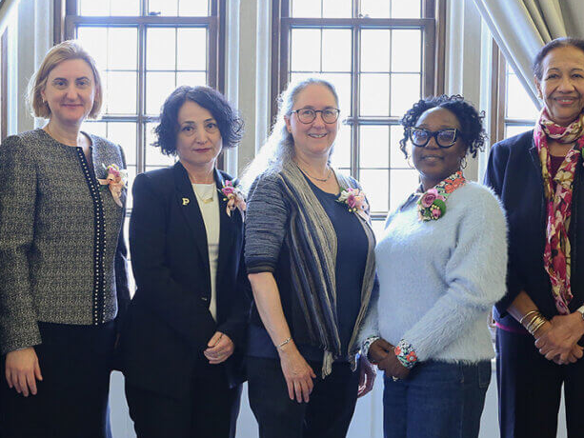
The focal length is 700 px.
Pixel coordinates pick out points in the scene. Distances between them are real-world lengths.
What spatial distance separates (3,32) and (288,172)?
2.31 metres

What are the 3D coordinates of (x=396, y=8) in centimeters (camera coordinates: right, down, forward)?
(57, -114, 376)

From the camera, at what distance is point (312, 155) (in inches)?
87.6

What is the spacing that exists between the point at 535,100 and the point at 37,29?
8.64 ft

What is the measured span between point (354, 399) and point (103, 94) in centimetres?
133

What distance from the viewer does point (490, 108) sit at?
3666mm

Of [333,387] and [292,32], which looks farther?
[292,32]

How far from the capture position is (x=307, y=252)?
208 centimetres

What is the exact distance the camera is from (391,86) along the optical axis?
3.78m

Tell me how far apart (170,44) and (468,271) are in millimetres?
2510

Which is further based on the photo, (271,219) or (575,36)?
(575,36)

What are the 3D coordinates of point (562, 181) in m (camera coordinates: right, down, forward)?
(0.84, -0.12, 2.14)

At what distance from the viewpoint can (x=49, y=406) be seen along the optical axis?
7.15ft

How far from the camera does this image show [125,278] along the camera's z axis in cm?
243

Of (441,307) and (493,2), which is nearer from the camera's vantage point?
(441,307)

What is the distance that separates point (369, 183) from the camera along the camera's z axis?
3849 millimetres

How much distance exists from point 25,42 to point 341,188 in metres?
2.36

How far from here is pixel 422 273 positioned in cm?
199

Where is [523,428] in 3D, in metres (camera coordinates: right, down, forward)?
(0.73, 0.66, 2.18)

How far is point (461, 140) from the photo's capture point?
2065 millimetres

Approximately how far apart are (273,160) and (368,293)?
516mm
